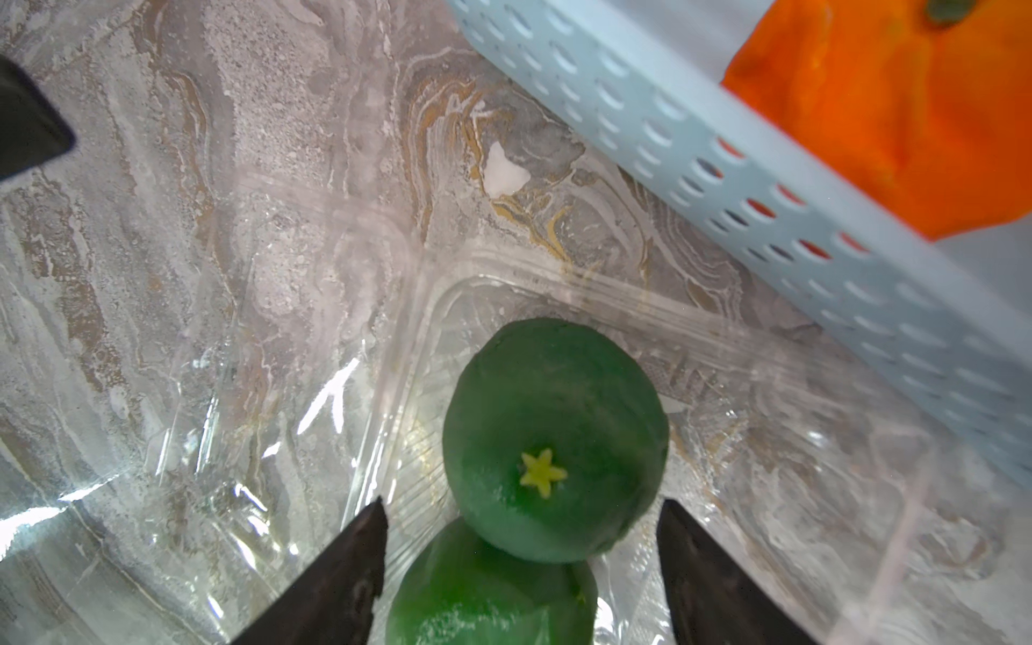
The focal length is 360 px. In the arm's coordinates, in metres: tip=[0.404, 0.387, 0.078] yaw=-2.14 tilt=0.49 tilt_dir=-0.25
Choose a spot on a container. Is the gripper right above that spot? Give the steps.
Container: at (930, 307)
Spot straight below the gripper: (518, 521)
Error right in the image ≈ 0.081 m
Error up in the image ≈ 0.052 m
Image right, in the arm's axes = (cos(yaw), sin(yaw)) = (cos(-2.14), sin(-2.14)) = (-0.539, -0.842)
Image up, in the arm's axes = (-sin(yaw), cos(yaw)) = (0.842, -0.539)
Move = error right × image right + error up × image up = 0.081 × (-0.539, -0.842) + 0.052 × (0.842, -0.539) = (0.000, -0.096) m
Target = tip + move = (0.404, 0.387) + (0.000, -0.096) = (0.404, 0.291) m
Distance to move = √(0.000² + (-0.096)²) = 0.096 m
Lined up (within 0.02 m)? 0.096 ≥ 0.02, so no
